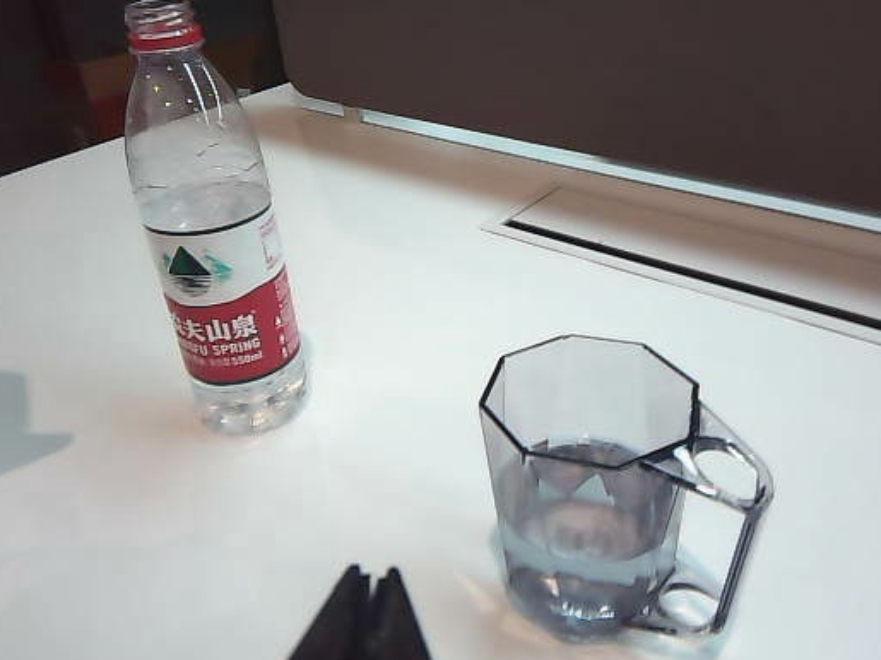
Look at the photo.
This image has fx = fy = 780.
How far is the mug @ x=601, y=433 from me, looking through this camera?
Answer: approx. 33.9 cm
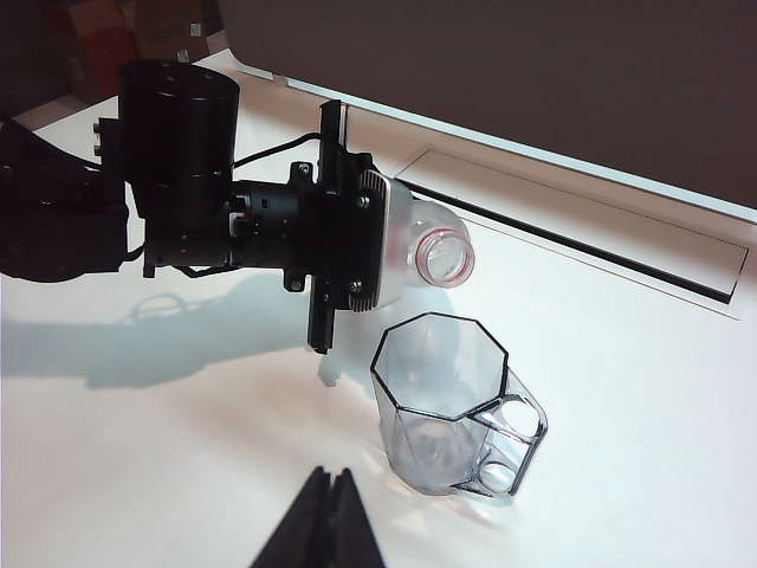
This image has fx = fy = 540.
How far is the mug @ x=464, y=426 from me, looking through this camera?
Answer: approx. 29.5 cm
